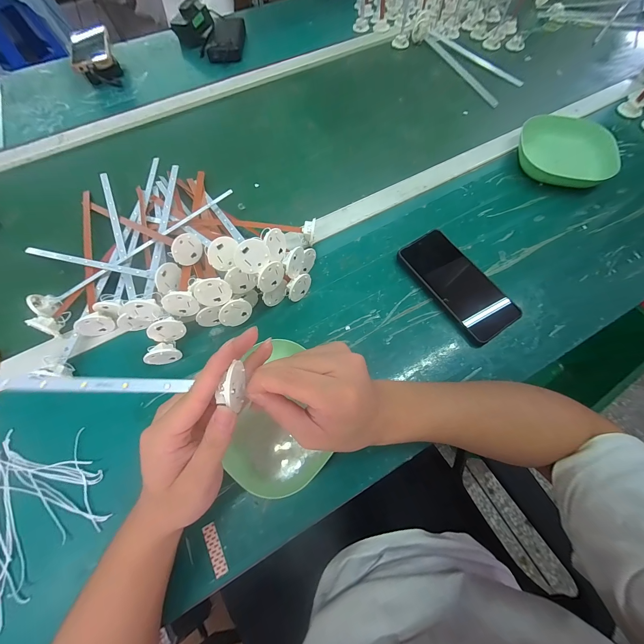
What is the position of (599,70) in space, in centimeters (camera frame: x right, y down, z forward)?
(62.8, -57.1, 62.6)

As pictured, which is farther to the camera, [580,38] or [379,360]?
[580,38]

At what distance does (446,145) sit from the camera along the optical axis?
1.615 ft

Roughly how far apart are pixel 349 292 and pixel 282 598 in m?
0.482

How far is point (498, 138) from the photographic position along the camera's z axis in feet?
1.602

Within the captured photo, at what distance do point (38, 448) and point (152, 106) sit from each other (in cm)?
61.9

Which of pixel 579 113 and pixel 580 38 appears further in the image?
pixel 580 38

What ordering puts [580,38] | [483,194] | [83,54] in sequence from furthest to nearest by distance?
[580,38] → [83,54] → [483,194]

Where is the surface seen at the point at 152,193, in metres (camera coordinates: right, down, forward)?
(-0.274, -0.208, 0.446)

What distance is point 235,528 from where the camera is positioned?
27.9 cm

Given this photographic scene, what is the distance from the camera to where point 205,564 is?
0.267 m

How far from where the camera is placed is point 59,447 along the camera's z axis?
305 millimetres

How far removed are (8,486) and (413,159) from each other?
2.293 feet

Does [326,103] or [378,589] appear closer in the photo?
[378,589]

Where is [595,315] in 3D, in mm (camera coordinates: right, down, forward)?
(353, -8, 356)

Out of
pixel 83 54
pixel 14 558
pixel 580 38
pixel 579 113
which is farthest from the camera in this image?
pixel 580 38

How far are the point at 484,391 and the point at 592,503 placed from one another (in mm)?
108

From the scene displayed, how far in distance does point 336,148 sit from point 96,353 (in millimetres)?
499

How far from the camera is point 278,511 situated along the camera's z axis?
0.282 metres

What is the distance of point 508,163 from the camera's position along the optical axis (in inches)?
18.56

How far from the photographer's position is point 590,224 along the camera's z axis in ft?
1.371

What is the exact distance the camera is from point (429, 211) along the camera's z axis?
1.404 feet

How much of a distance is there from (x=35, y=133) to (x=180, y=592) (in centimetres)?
80.5
